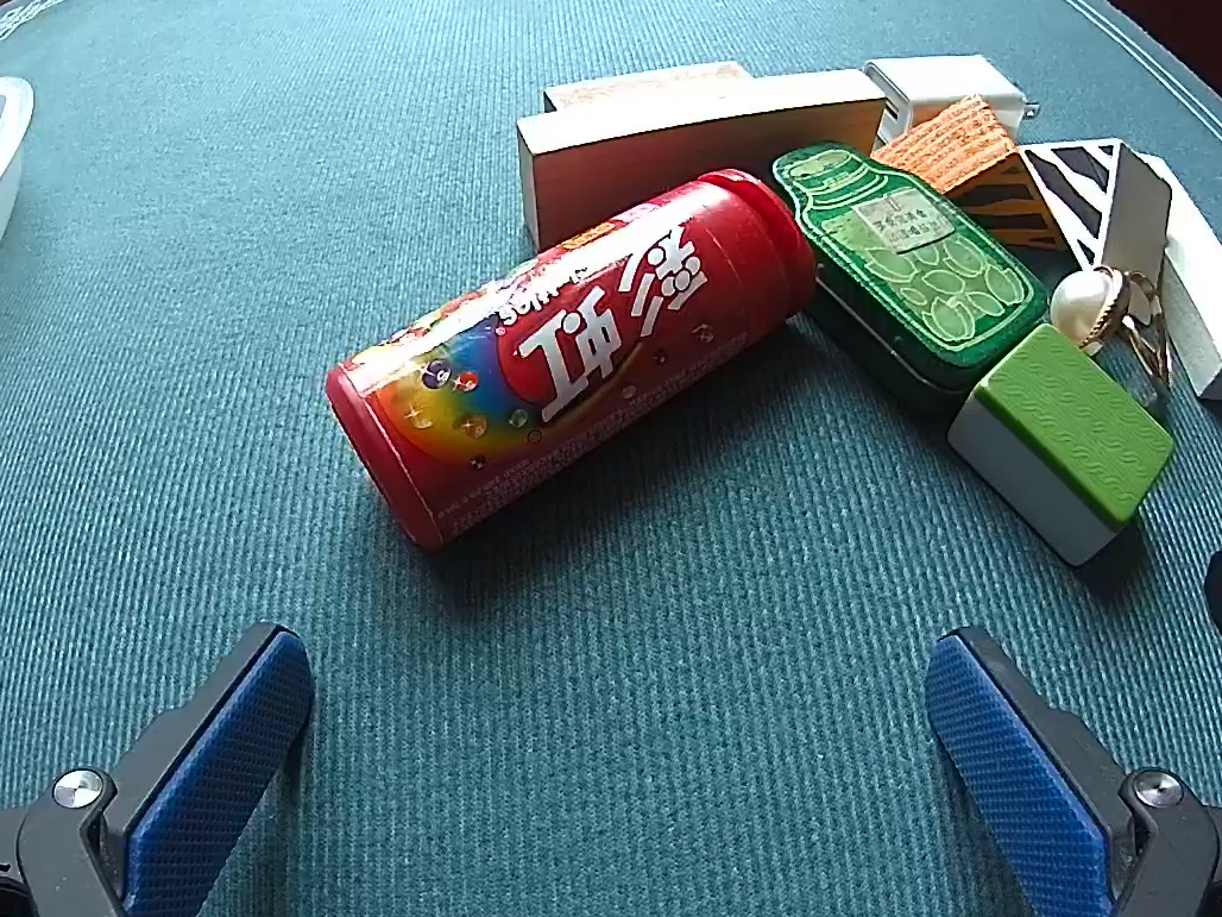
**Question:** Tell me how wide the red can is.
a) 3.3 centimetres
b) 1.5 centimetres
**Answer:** a

